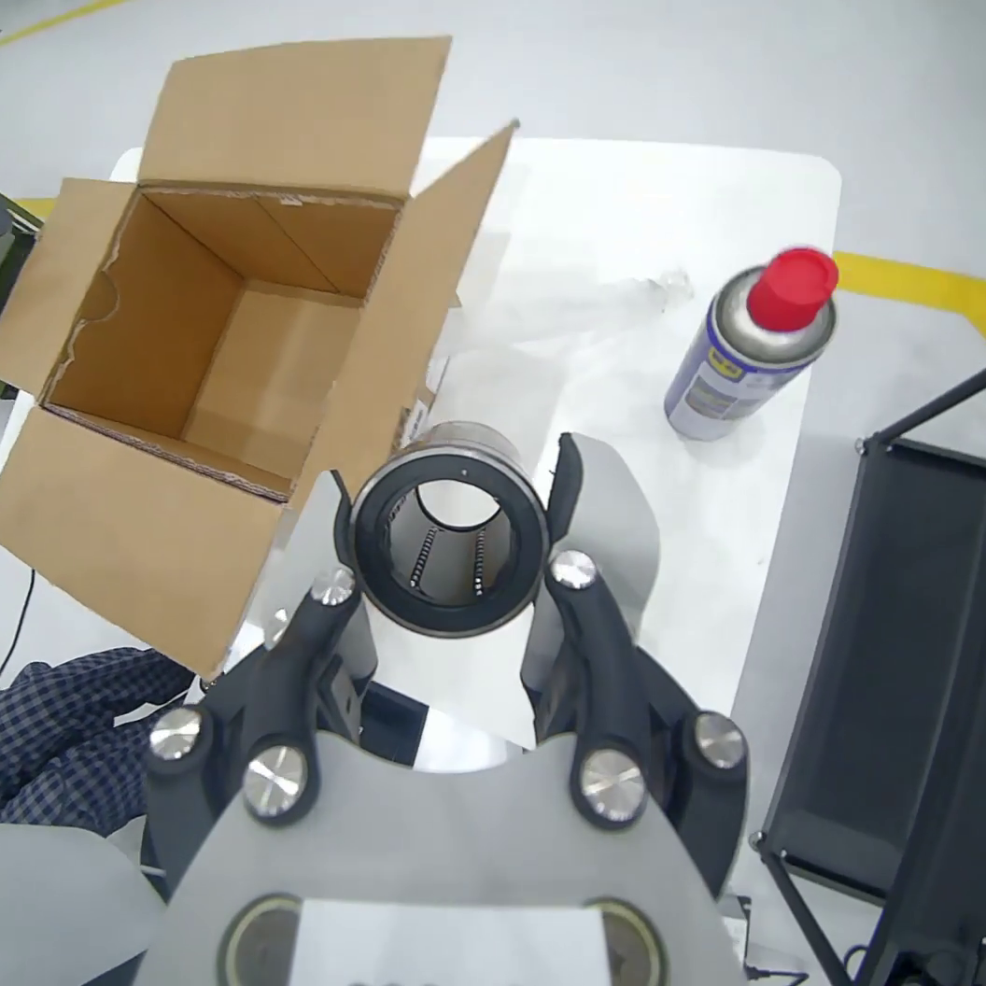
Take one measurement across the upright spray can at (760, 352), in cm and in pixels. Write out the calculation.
Actual size ≈ 6.7 cm
Endpoints: (713, 297), (787, 384)
Apparent size = √((787 - 713)² + (384 - 297)²) = 114 px
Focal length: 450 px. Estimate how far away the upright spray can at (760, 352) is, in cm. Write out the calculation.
Distance = focal length · actual size / apparent size = 450 · 6.7 / 114 = 26.4 cm
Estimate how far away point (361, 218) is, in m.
0.347
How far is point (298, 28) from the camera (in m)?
1.617
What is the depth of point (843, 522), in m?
0.853
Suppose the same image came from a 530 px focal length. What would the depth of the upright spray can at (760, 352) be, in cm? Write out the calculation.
Distance = focal length · actual size / apparent size = 530 · 6.7 / 114 = 31.1 cm
